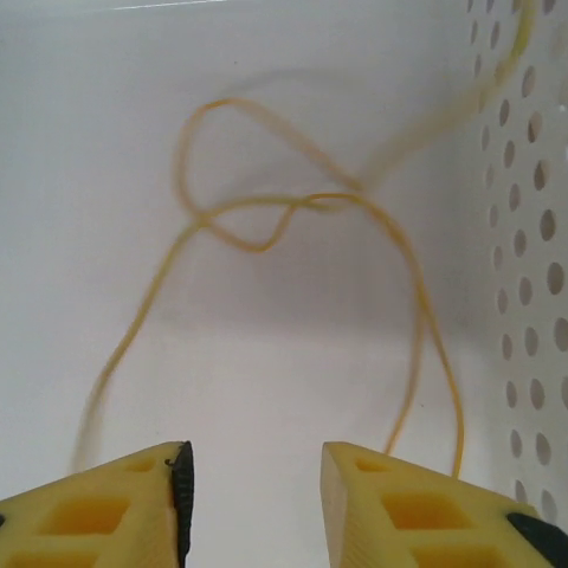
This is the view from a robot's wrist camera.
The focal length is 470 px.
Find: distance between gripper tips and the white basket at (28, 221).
about 15.3 centimeters

